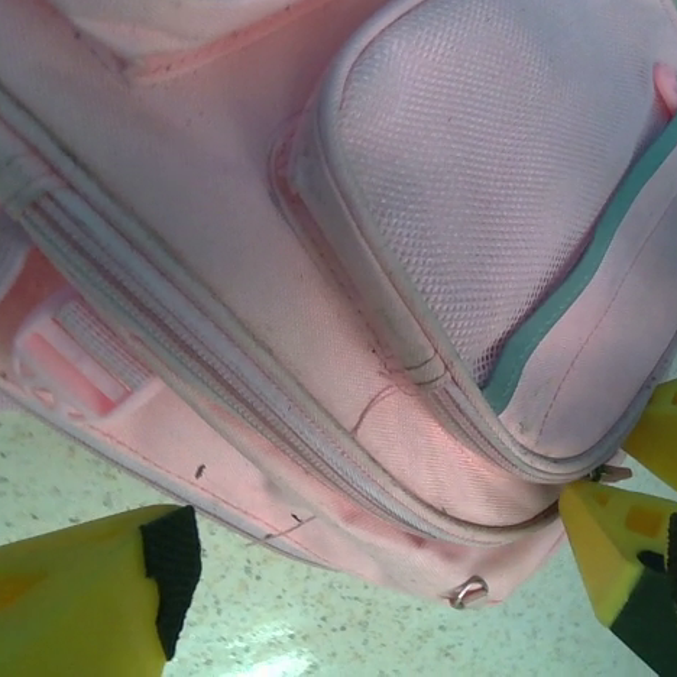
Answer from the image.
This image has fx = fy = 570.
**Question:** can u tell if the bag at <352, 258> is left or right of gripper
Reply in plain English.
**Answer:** Aligning the TCP with the bag at <352, 258> requires a shift to the left.

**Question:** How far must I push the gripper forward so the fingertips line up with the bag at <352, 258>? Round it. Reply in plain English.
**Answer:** Along the gripper's pointing direction, the bag at <352, 258> lies ahead of the fingertips by 5 centimeters.

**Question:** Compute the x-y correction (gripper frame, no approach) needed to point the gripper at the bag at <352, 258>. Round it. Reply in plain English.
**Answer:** The sideways and vertical offset from the gripper's axis to the bag at <352, 258> is 2 centimeters left and 3 centimeters up.

